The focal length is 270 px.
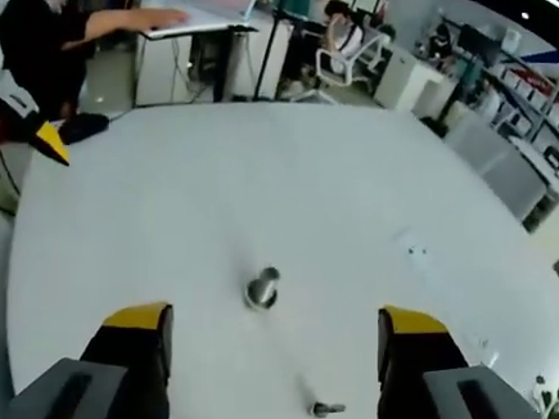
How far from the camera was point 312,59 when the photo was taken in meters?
2.233

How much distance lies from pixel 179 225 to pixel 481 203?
2.531 ft

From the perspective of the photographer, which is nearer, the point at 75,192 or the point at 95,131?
the point at 75,192

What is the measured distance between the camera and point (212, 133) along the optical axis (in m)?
0.504

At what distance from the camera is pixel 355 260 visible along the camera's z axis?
38.0 cm

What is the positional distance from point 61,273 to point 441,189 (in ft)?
2.530

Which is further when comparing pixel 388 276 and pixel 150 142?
pixel 150 142

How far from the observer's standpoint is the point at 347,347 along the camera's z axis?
0.284 metres

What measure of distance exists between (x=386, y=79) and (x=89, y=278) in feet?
11.918

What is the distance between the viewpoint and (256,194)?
41.8 centimetres

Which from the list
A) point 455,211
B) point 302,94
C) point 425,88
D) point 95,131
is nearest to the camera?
point 95,131

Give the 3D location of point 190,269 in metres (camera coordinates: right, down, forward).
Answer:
(-0.103, 0.071, 0.303)

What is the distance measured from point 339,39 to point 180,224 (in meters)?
2.336

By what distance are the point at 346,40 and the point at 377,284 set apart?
2.288 metres

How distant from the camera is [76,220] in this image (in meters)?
0.291

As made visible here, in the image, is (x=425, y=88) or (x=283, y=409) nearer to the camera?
(x=283, y=409)

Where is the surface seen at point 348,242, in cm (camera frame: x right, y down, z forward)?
(10.5, 5.0, 40.1)

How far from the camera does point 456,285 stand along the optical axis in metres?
0.392

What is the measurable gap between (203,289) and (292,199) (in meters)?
0.207

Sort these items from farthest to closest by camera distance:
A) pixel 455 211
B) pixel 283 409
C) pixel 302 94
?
pixel 302 94 → pixel 455 211 → pixel 283 409

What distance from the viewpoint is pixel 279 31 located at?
177.2 cm

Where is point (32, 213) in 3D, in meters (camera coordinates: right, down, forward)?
(-0.346, 0.014, 0.268)

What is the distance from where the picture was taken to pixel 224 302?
28.8cm
